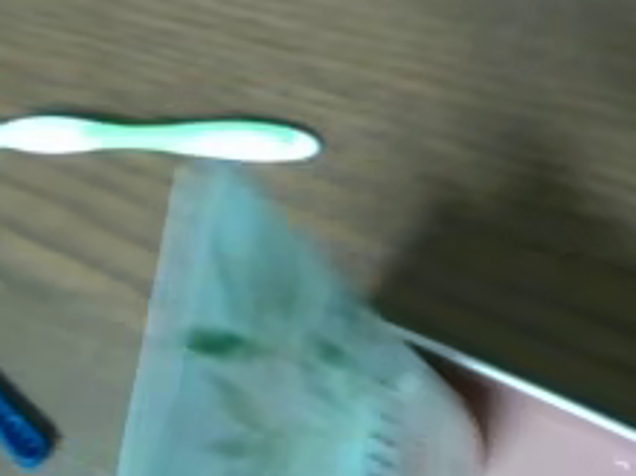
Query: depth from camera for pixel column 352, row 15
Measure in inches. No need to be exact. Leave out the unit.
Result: 13
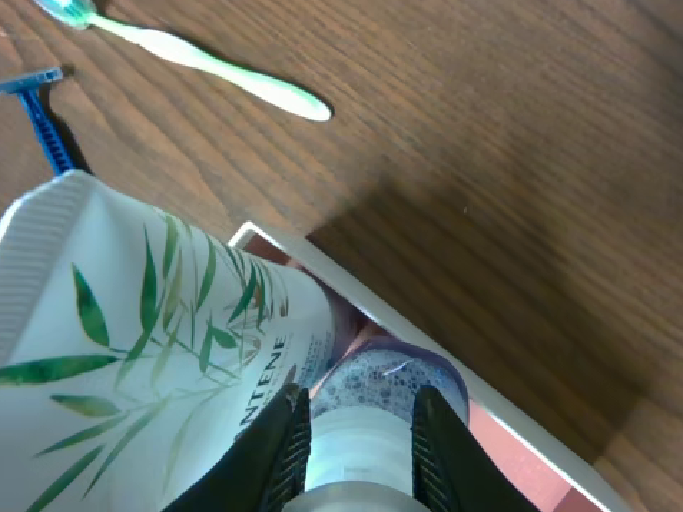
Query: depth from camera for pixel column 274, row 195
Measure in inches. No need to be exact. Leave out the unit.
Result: 10
